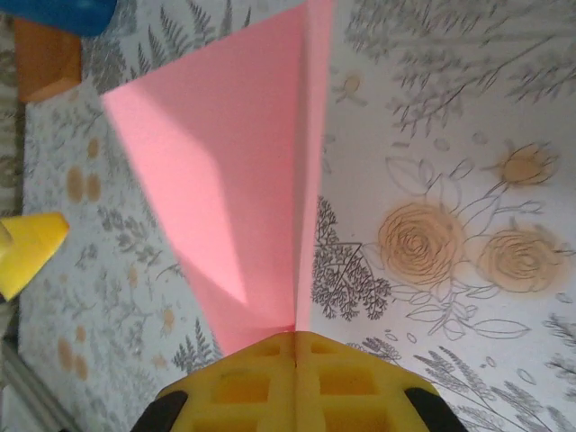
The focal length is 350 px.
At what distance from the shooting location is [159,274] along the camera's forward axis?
29.2cm

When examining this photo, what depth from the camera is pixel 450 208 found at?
0.524 feet

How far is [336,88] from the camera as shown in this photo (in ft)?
0.622

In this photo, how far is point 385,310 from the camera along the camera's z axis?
18.0 cm

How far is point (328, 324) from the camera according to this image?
0.200m

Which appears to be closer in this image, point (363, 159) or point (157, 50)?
point (363, 159)

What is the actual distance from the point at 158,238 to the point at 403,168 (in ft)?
0.677

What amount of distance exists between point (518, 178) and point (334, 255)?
3.73 inches

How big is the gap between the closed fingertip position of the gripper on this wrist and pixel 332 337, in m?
0.113

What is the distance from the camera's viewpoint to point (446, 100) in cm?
15.8

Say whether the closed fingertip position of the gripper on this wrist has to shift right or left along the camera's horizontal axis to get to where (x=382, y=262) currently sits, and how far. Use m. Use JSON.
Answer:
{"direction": "right", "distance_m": 0.046}

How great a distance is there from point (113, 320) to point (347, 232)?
26.9 cm

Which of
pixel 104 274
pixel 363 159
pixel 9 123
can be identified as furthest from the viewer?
pixel 9 123

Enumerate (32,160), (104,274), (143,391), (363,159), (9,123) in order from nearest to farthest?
1. (363,159)
2. (143,391)
3. (104,274)
4. (32,160)
5. (9,123)

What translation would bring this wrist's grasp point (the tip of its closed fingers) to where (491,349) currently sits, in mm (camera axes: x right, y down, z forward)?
(87, 23, 59)

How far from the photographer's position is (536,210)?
5.54 inches

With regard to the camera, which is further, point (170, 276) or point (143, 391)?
point (143, 391)

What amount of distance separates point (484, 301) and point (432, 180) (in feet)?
0.192

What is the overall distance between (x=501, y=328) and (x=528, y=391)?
0.027m

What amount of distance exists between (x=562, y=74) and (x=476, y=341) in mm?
115

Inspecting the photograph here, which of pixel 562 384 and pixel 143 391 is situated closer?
pixel 562 384

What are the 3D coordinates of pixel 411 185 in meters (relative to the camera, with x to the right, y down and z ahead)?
(0.058, -0.014, 0.169)

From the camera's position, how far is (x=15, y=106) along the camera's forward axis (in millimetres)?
489

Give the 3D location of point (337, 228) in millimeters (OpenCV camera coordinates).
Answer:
(26, 7, 194)

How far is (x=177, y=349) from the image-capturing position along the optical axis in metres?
0.283

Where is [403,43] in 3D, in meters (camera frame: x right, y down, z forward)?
(0.054, -0.083, 0.168)

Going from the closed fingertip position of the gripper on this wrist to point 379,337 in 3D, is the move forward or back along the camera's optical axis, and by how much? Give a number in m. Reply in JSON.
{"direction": "forward", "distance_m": 0.090}
